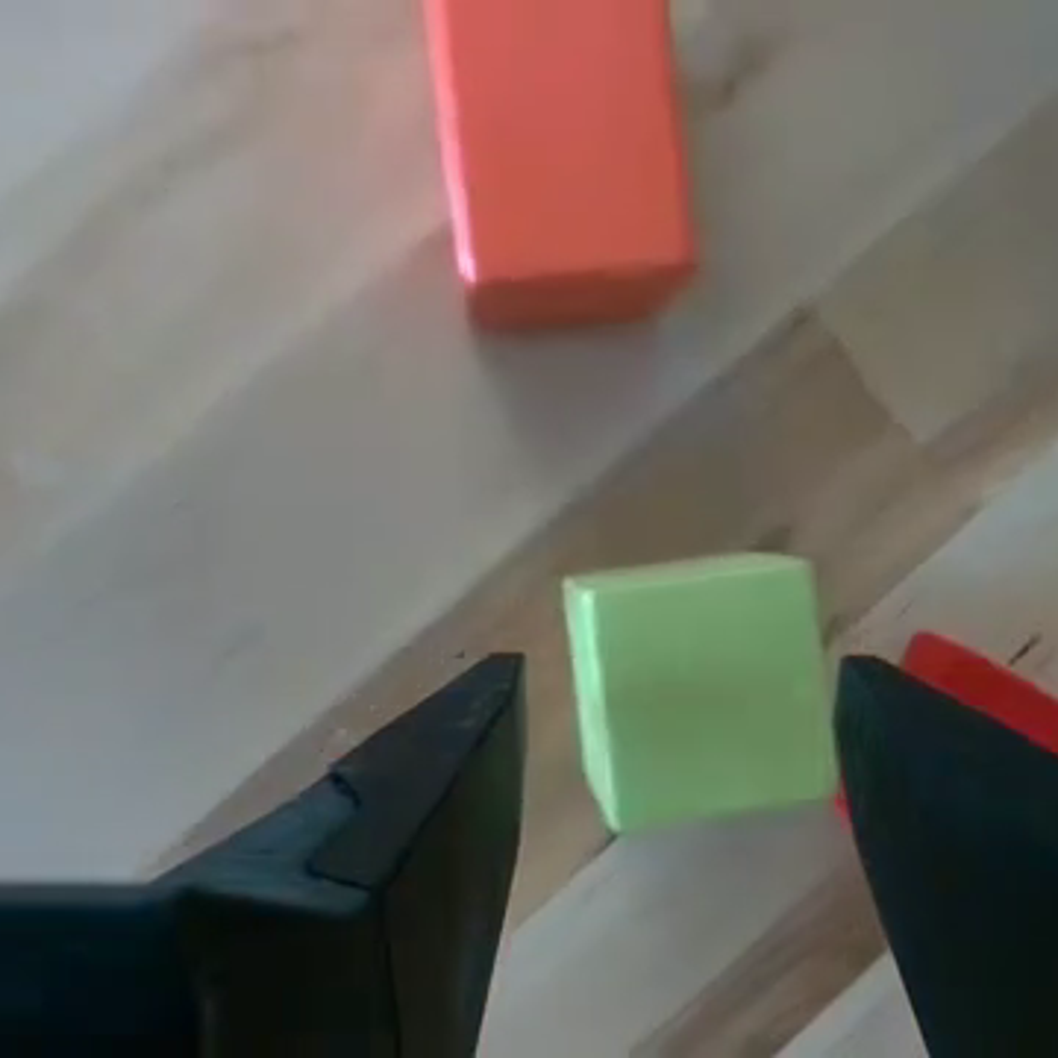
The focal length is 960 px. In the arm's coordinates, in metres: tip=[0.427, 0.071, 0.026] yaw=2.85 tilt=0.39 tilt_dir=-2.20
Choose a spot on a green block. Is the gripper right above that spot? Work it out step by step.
Green block: pixel (695, 683)
Where the gripper would land: (691, 698)
Error right in the image ≈ 0.001 m
Error up in the image ≈ 0.001 m
Image right, in the arm's axes = (cos(yaw), sin(yaw)) = (cos(2.85), sin(2.85)) = (-0.958, 0.287)
Image up, in the arm's axes = (-sin(yaw), cos(yaw)) = (-0.287, -0.958)
Move = error right × image right + error up × image up = 0.001 × (-0.958, 0.287) + 0.001 × (-0.287, -0.958) = (-0.001, -0.001) m
New position = tip + move = (0.427, 0.071) + (-0.001, -0.001) = (0.426, 0.070) m
Length of the move = √((-0.001)² + (-0.001)²) = 0.001 m
Lined up (within 0.02 m)? 0.001 < 0.02, so yes
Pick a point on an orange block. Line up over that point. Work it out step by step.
Orange block: pixel (553, 148)
Where the gripper would land: (691, 698)
Error right in the image ≈ -0.016 m
Error up in the image ≈ 0.065 m
Image right, in the arm's axes = (cos(yaw), sin(yaw)) = (cos(2.85), sin(2.85)) = (-0.958, 0.287)
Image up, in the arm's axes = (-sin(yaw), cos(yaw)) = (-0.287, -0.958)
Move = error right × image right + error up × image up = -0.016 × (-0.958, 0.287) + 0.065 × (-0.287, -0.958) = (-0.003, -0.067) m
New position = tip + move = (0.427, 0.071) + (-0.003, -0.067) = (0.424, 0.004) m
Length of the move = √((-0.003)² + (-0.067)²) = 0.067 m
Already lined up (within 0.02 m)? 0.067 ≥ 0.02, so no
